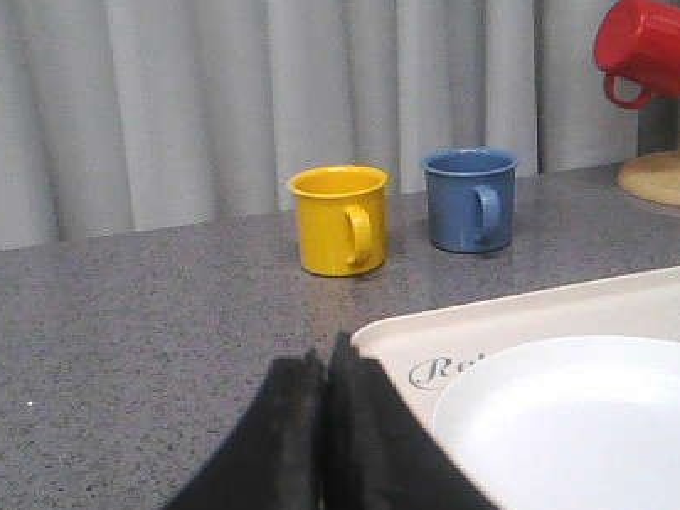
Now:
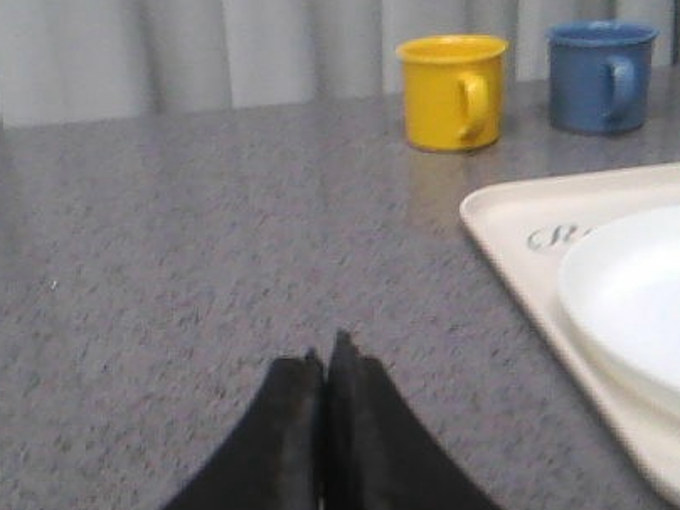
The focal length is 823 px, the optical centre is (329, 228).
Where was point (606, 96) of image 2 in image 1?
[477, 221]
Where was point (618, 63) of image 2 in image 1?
[485, 191]
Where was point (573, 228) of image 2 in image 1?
[448, 361]
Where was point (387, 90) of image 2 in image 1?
[283, 207]
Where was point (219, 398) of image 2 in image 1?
out of view
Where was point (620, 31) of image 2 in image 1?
[486, 157]
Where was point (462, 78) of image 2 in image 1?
[348, 211]
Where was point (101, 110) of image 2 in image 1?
[3, 240]
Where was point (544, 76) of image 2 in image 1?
[424, 193]
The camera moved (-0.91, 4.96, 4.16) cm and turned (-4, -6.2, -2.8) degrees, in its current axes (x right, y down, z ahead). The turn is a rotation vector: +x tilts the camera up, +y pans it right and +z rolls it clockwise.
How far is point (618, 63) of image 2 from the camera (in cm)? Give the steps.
Match in image 1: (485, 191)
Lens distortion: small
With the camera's turn undone = (485, 191) rotated by (4, 6.2, 2.8) degrees = (584, 141)
Shift in y = 141 - 63 = 78 px
Pixels from centre = 141 - 228 = -87 px
Depth = (focal length * move down - pixels from centre * move ahead) / shift = (823 * 4.96 - (-87) * 4.16) / 78 = (4082.08 - (-361.92)) / 78 = 4444 / 78 = 57.0 cm
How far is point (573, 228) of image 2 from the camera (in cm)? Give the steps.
Match in image 1: (448, 361)
Lens distortion: small
With the camera's turn undone = (448, 361) rotated by (4, 6.2, 2.8) degrees = (534, 313)
Shift in y = 313 - 228 = 85 px
Pixels from centre = 313 - 228 = 85 px
Depth = (focal length * move down - pixels from centre * move ahead) / shift = (823 * 4.96 - 85 * 4.16) / 85 = (4082.08 - 353.6) / 85 = 3728.48 / 85 = 43.9 cm
